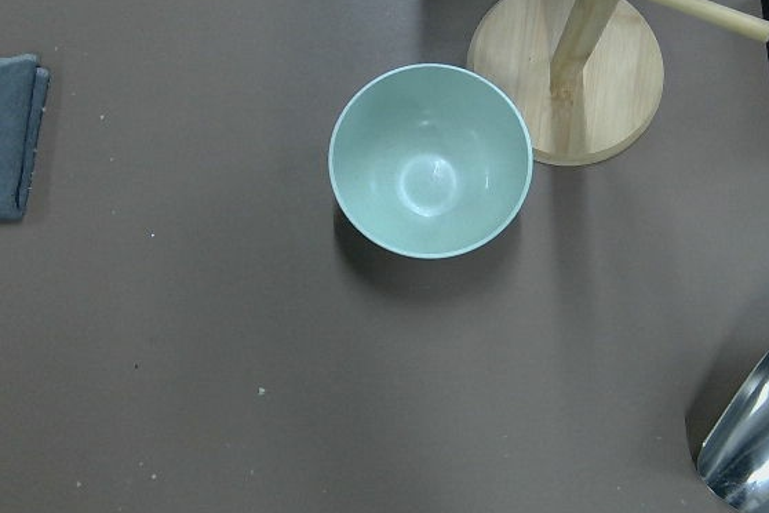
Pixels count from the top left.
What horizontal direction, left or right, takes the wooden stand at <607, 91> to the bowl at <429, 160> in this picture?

Left.

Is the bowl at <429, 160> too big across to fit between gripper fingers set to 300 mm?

No.

